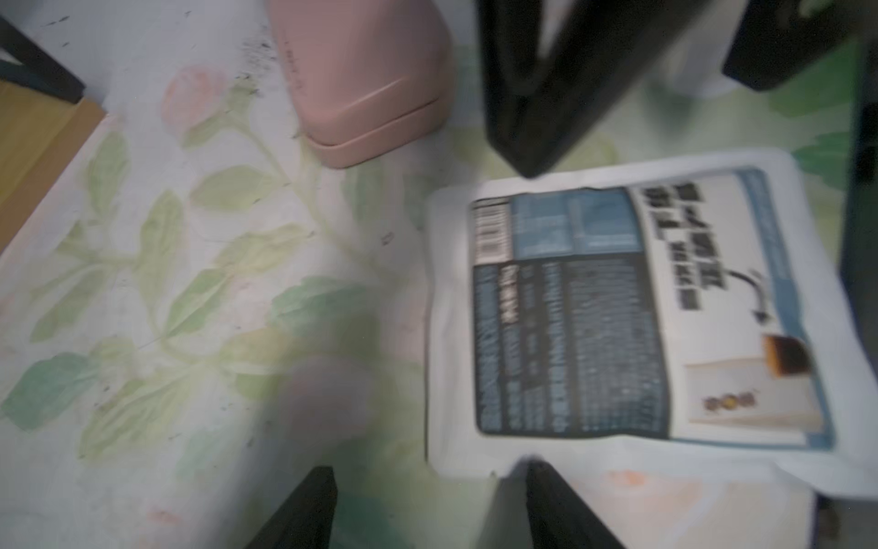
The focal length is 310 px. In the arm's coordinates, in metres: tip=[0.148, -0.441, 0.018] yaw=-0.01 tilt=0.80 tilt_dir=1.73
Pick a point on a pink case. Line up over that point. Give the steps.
Pink case: at (364, 52)
Where the gripper would land: (433, 464)
Error right in the picture ≈ -0.020 m
Error up in the picture ≈ 0.137 m
Picture right, in the arm's axes = (cos(yaw), sin(yaw)) = (cos(-0.01), sin(-0.01)) = (1.000, -0.010)
Picture up, in the arm's axes = (-sin(yaw), cos(yaw)) = (0.010, 1.000)
Move = error right × picture right + error up × picture up = -0.020 × (1.000, -0.010) + 0.137 × (0.010, 1.000) = (-0.019, 0.137) m
Target = tip + move = (0.148, -0.441) + (-0.019, 0.137) = (0.129, -0.304) m
Distance to move = √((-0.019)² + 0.137²) = 0.138 m
Already lined up (within 0.02 m)? 0.138 ≥ 0.02, so no
